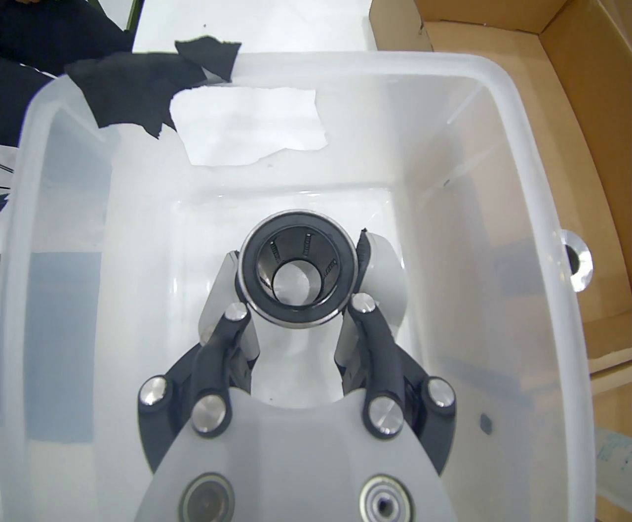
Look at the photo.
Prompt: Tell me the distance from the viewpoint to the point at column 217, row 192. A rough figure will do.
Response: 18 centimetres

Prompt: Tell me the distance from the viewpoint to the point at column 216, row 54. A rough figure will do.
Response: 8 centimetres

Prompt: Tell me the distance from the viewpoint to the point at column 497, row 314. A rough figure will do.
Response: 10 centimetres

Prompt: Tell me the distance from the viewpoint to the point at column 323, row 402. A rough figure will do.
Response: 15 centimetres

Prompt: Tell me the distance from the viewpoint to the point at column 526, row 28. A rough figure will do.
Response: 22 centimetres

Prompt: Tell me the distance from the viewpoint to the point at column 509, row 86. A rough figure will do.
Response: 9 centimetres

